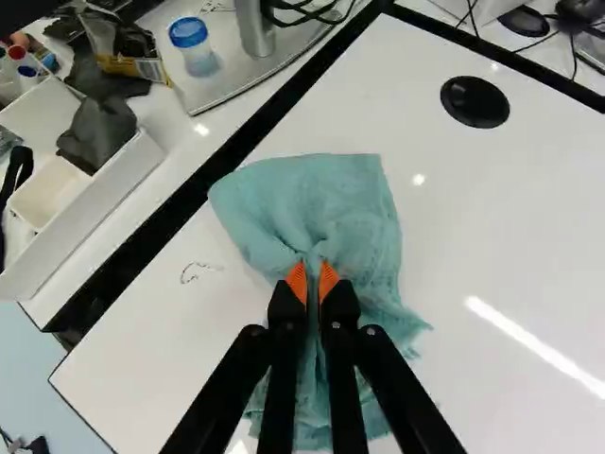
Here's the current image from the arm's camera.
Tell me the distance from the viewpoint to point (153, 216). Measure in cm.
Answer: roughly 28.7 cm
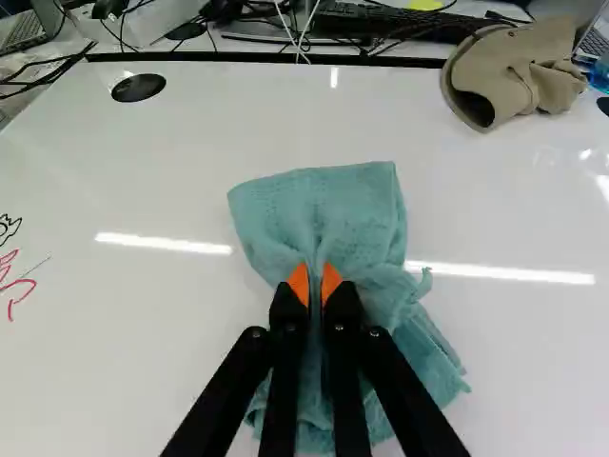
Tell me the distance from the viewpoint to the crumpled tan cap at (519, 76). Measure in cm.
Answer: roughly 33.4 cm
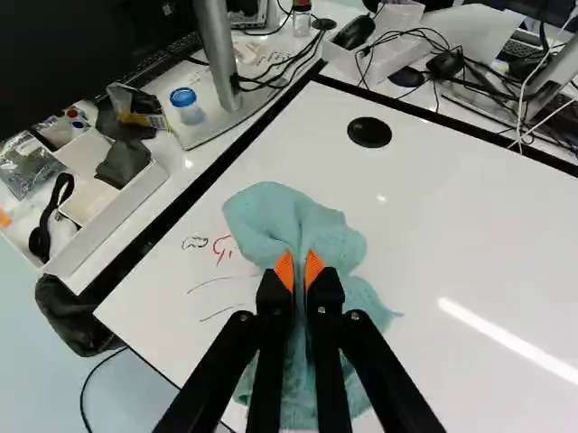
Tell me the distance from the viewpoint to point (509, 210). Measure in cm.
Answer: roughly 34.8 cm
